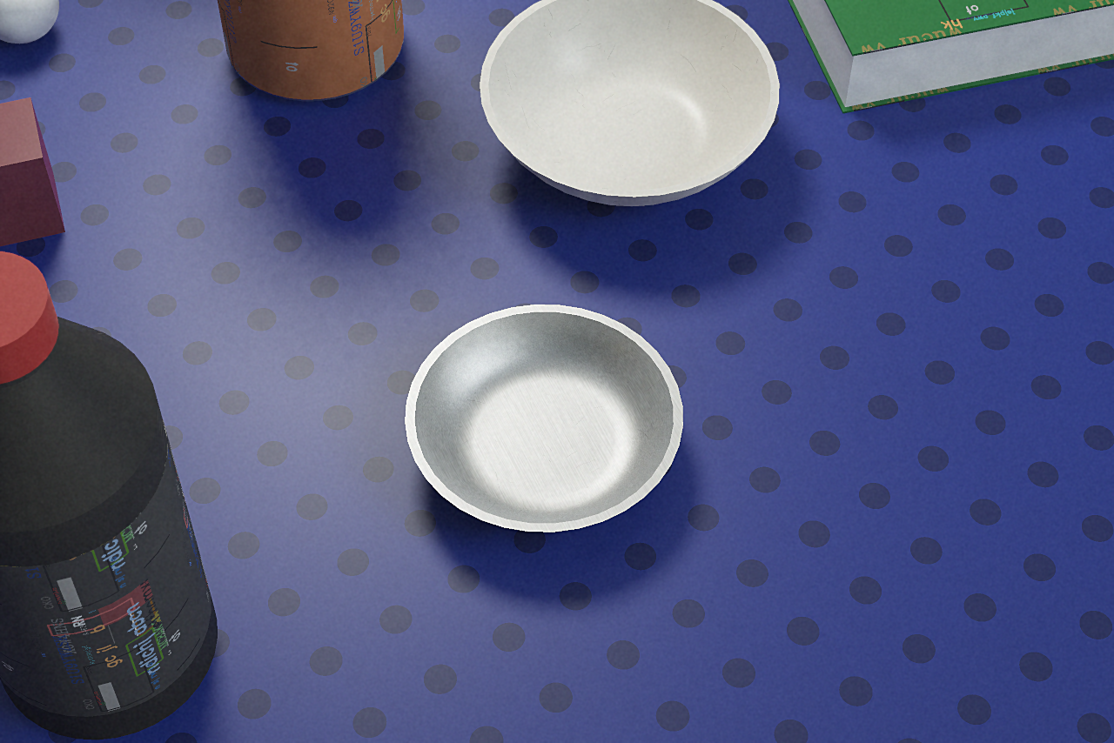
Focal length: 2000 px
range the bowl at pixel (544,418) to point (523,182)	105 millimetres.
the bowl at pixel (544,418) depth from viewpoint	640 millimetres.
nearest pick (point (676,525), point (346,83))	Point (676,525).
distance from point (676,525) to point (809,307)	99 millimetres.
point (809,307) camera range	672 millimetres.
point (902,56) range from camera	712 millimetres.
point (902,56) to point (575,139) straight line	120 millimetres.
